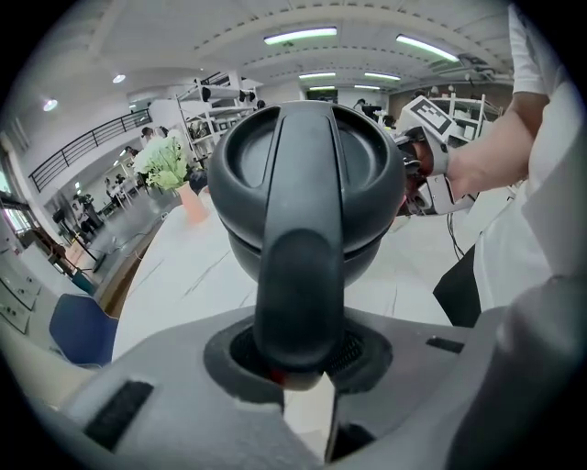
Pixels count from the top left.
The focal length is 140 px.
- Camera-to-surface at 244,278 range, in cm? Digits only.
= 25
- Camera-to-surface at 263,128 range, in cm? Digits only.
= 10
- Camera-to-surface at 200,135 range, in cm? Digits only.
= 187
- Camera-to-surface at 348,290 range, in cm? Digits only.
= 21
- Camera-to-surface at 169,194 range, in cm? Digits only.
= 236
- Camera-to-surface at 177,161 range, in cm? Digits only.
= 30
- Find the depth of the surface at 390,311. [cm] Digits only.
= 17
